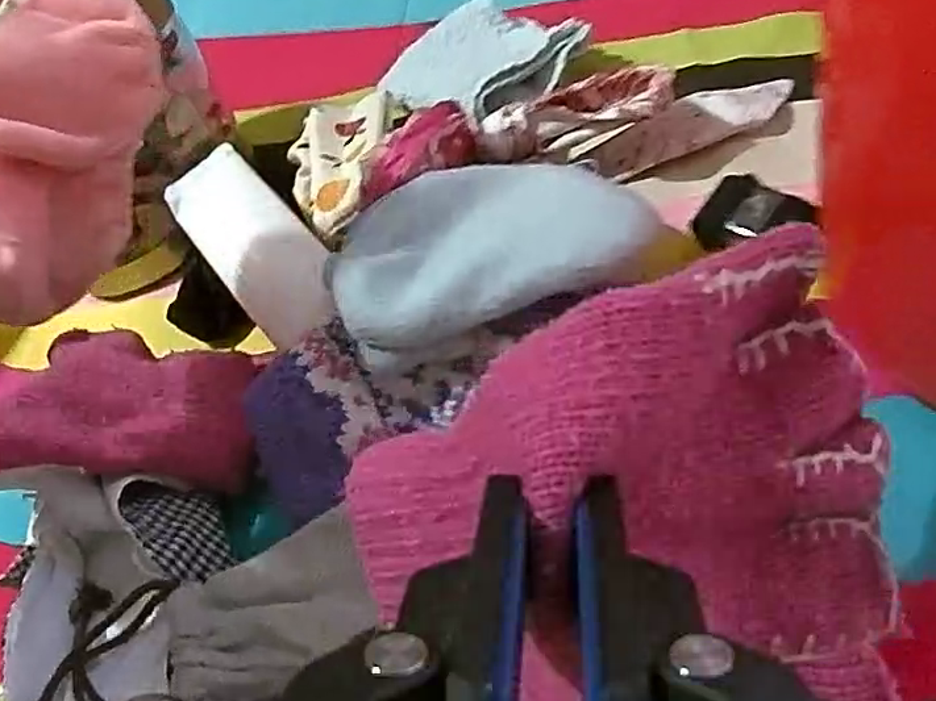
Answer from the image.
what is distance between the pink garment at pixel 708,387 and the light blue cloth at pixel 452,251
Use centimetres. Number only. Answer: 15.5
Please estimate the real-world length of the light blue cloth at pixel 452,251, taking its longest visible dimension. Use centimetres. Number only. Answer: 11.2
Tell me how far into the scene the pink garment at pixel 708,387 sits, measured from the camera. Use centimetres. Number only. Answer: 13.0
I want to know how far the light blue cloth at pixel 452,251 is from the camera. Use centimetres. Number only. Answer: 27.0
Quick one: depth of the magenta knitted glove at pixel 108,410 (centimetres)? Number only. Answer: 26.5
